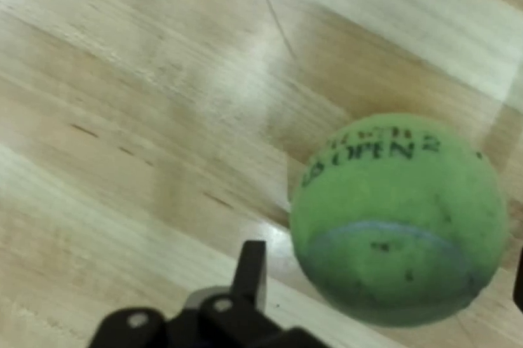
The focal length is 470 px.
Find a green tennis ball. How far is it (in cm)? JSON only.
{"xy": [398, 218], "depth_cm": 11.6}
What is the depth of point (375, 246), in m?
0.12
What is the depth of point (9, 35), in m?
0.18
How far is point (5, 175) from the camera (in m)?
0.21
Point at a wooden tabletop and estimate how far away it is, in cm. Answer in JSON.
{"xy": [61, 237], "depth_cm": 21.5}
